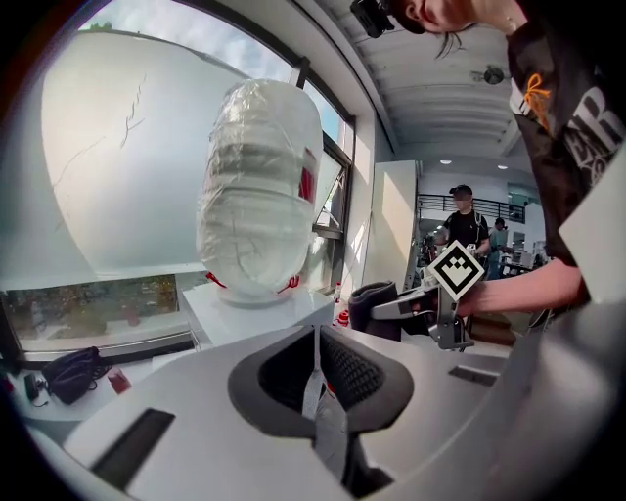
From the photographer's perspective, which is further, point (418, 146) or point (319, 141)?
point (418, 146)

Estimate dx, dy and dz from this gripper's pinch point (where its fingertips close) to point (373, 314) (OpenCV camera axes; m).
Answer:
(0.092, 0.055, 0.128)

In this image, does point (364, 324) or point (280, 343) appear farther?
point (364, 324)

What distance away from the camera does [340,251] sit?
1.644 m

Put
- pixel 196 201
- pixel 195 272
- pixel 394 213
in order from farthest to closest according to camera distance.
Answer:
pixel 394 213
pixel 195 272
pixel 196 201

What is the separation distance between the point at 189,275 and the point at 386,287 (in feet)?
2.939

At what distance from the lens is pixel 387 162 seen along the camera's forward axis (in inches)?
51.14

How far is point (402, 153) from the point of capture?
84.22 inches

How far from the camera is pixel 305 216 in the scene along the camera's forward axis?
0.944 feet

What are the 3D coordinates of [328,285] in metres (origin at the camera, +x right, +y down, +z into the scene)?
(0.149, 0.398, 1.758)

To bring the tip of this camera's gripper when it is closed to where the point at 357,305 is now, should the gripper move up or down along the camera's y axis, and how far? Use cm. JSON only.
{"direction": "down", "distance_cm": 3.9}

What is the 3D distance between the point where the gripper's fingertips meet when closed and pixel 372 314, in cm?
16.8

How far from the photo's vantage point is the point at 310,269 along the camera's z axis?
1658mm

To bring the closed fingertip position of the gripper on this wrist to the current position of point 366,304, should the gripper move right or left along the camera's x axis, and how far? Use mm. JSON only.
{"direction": "right", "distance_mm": 79}

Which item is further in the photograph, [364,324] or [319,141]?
[319,141]

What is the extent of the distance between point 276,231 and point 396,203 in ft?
4.643

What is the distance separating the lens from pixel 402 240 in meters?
1.274

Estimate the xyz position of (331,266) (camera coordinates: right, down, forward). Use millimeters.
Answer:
(180, 168, 1724)

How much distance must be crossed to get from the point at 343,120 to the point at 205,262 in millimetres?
2173

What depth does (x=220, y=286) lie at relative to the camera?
12.12 inches

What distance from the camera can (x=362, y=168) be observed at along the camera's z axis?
4.798 feet

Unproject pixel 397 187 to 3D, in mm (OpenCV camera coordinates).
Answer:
(794, -633, 1266)

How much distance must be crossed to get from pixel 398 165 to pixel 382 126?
100.7cm

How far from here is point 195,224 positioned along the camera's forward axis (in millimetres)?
604

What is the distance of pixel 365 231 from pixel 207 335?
1508 millimetres

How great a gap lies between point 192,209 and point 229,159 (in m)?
0.602

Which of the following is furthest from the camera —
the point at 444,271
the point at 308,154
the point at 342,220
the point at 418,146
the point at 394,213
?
the point at 418,146
